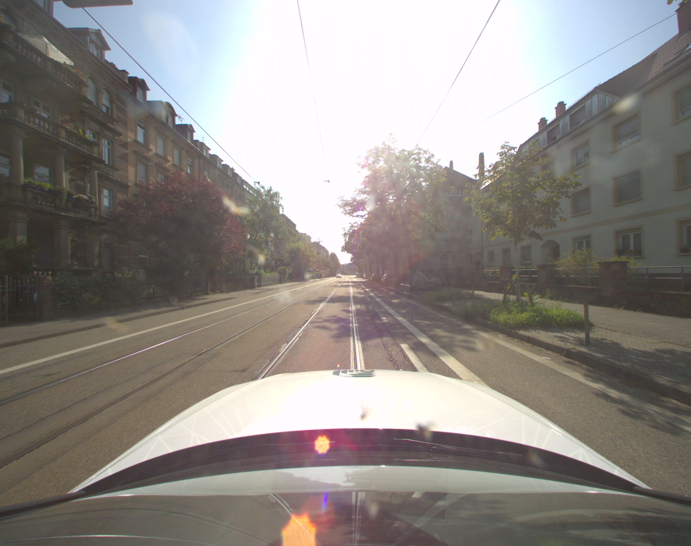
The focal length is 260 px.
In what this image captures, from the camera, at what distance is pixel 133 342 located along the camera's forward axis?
613cm

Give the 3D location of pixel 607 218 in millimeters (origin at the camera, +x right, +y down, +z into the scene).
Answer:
(14972, -3027, 15058)

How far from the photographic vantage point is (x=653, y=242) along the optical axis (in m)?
12.8

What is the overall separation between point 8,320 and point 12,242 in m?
6.31

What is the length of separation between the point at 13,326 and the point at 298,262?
50.3 meters

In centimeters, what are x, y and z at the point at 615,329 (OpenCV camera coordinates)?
(620, 135, 605)

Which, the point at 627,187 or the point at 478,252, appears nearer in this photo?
the point at 627,187

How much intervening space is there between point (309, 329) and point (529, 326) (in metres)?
5.68

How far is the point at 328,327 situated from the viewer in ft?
24.1

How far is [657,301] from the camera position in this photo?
24.9ft

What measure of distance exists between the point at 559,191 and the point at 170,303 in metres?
17.9

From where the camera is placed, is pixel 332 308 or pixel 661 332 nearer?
pixel 661 332

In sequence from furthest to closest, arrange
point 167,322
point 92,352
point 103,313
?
point 103,313
point 167,322
point 92,352

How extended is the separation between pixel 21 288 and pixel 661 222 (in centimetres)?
2684

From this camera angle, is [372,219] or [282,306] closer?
[282,306]

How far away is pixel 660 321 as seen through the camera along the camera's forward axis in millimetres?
6513

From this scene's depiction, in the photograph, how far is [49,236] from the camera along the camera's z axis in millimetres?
14680

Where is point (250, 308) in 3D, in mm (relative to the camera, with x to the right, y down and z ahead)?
(-4620, 1705, 11996)

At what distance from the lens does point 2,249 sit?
9.62 metres

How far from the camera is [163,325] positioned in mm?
8150

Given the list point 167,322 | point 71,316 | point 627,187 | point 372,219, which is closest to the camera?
point 167,322

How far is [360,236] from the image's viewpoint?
4471 cm

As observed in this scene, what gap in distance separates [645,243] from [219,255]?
1037 inches
